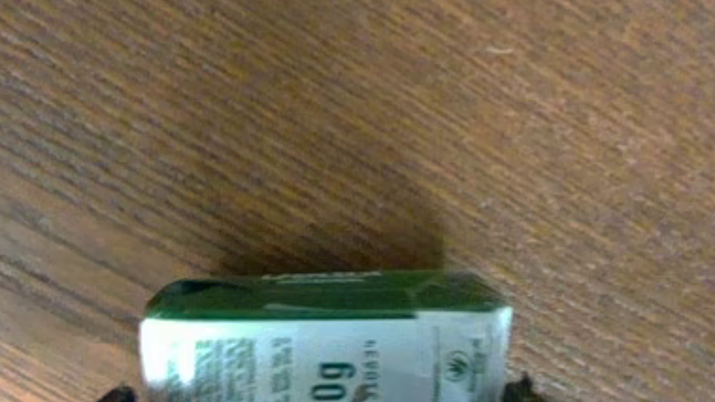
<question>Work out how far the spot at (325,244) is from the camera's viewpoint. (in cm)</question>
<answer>About 11.8 cm</answer>
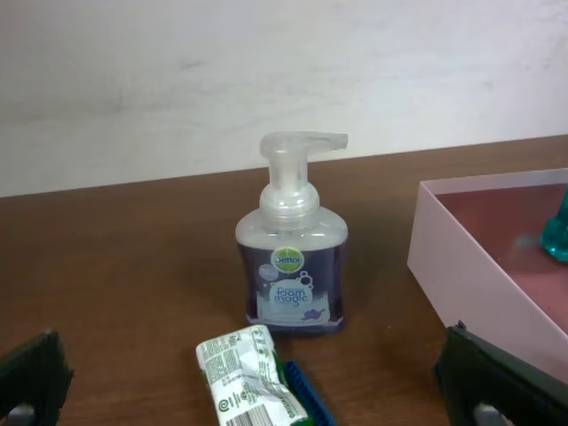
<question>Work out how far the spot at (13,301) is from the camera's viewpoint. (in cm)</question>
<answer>About 36.8 cm</answer>
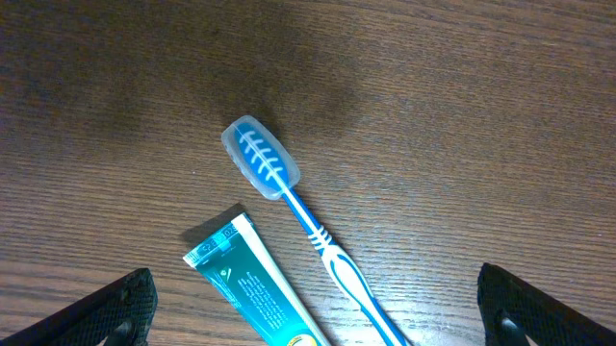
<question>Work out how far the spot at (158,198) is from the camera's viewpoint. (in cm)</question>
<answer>About 14.7 cm</answer>
